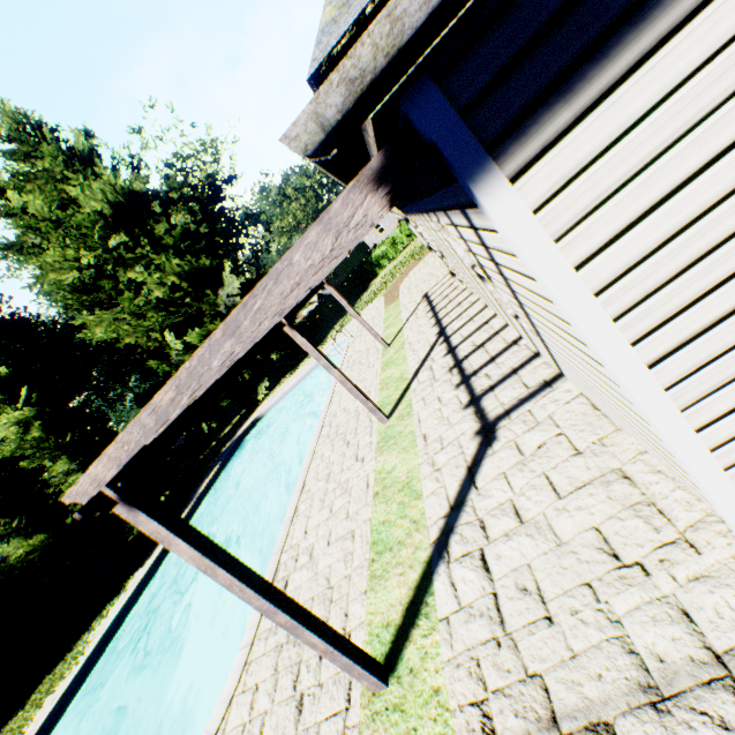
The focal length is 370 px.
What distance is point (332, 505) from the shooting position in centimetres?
684

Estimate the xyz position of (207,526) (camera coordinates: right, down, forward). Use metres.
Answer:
(-7.63, 7.58, 17.54)

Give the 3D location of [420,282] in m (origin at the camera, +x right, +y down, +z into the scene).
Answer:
(2.36, -3.80, 16.46)

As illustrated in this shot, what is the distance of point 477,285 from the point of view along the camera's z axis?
6334 mm

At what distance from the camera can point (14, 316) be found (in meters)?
36.2

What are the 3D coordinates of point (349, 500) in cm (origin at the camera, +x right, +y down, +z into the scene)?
(-33, 236, 654)

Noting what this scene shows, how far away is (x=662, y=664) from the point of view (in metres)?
2.20

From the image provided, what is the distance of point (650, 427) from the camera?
224 cm

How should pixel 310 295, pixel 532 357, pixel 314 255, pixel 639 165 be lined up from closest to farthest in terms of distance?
pixel 639 165 → pixel 314 255 → pixel 532 357 → pixel 310 295

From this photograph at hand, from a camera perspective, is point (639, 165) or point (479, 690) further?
point (479, 690)

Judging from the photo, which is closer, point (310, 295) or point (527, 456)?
point (527, 456)

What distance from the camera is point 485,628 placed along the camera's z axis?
10.3 ft

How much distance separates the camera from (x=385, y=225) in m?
50.2

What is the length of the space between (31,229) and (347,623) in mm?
32040

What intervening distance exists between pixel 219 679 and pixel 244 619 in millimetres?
1560

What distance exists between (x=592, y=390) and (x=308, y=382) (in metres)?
20.6

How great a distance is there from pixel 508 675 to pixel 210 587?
16300 mm

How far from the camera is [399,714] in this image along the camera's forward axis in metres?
3.13

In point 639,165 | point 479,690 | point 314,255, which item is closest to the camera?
point 639,165

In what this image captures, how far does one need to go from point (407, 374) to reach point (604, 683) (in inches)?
275

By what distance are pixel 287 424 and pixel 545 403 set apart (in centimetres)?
2131

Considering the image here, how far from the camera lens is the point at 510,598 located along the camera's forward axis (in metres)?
3.15

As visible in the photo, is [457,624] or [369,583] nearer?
[457,624]
